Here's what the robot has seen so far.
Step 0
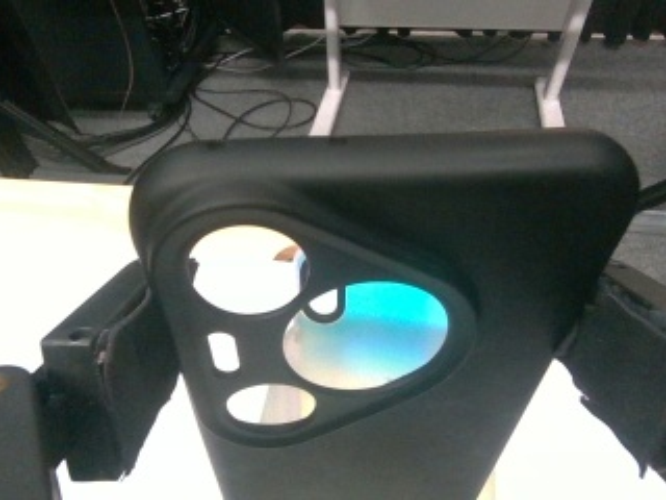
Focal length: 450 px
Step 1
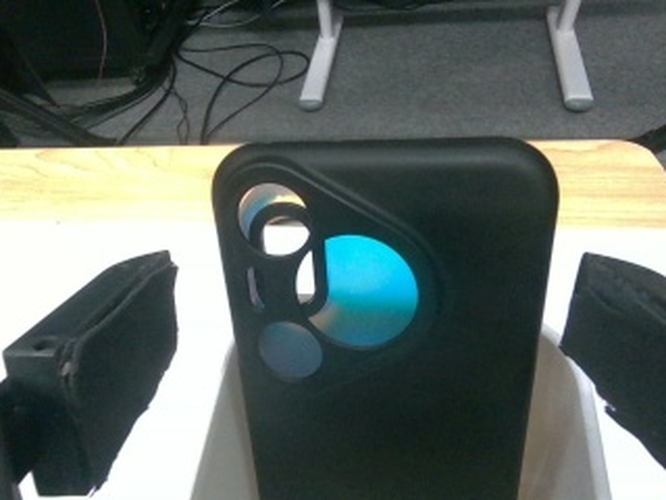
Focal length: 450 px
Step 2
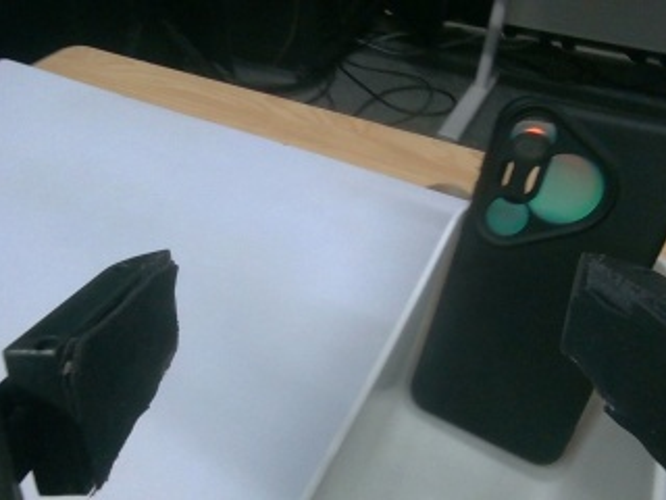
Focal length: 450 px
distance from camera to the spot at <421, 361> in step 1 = 11.2 centimetres
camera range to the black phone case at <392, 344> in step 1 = 11.1 centimetres
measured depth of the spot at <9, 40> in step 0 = 113.4 centimetres
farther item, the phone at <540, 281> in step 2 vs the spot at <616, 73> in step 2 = The spot at <616, 73> in step 2
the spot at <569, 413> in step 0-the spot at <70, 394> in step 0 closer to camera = The spot at <70, 394> in step 0
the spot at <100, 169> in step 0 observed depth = 141.7 centimetres
